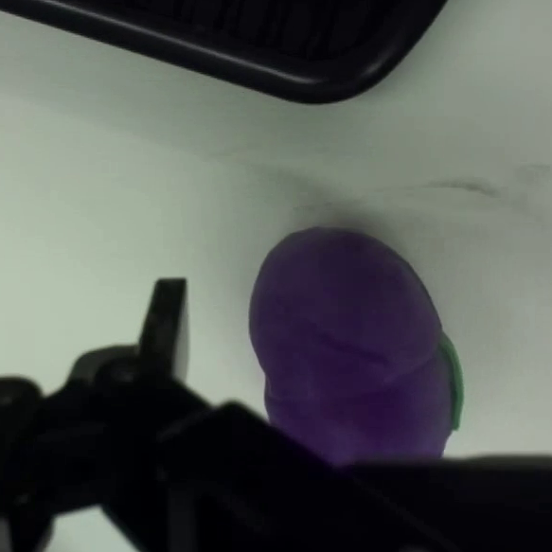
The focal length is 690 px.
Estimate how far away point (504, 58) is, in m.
0.26
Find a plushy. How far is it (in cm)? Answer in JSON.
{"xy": [350, 347], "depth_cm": 21.1}
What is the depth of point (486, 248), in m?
0.26
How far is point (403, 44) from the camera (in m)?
0.24
